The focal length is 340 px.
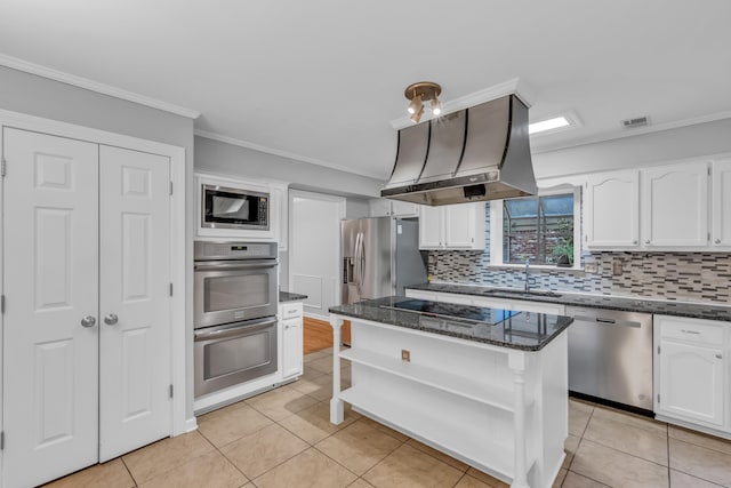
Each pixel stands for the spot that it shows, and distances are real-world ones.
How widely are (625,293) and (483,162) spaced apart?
2364 mm

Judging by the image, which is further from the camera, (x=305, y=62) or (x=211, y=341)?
(x=211, y=341)

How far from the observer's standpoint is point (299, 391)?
338 cm

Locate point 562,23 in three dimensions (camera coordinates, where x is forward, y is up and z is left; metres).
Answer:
(1.66, 1.06, -0.95)

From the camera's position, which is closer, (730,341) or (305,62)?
(305,62)

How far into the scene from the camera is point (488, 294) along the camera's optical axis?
3789 mm

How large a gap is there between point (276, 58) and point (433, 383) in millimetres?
2187

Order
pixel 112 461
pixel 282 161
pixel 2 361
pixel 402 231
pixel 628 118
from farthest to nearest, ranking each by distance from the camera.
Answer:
pixel 402 231
pixel 282 161
pixel 628 118
pixel 112 461
pixel 2 361

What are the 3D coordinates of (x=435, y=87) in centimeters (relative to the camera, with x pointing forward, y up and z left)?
(224, 102, -46)

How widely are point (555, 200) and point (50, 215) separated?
14.6 ft

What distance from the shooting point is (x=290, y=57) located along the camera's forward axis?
1975mm

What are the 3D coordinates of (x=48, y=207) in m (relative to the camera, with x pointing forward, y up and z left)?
(2.08, 0.22, 1.91)

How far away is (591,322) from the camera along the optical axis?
10.1 feet

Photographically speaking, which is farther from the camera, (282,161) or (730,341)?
(282,161)

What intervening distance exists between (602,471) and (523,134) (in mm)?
2230

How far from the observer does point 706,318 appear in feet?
8.34

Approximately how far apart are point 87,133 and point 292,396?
264 cm

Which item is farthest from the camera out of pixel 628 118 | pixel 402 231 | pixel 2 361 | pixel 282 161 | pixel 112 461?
pixel 402 231

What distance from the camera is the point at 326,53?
193 cm

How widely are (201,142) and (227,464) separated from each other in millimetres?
2657

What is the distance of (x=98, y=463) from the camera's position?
225 cm

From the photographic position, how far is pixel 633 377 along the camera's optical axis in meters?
2.90

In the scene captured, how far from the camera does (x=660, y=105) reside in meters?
2.60
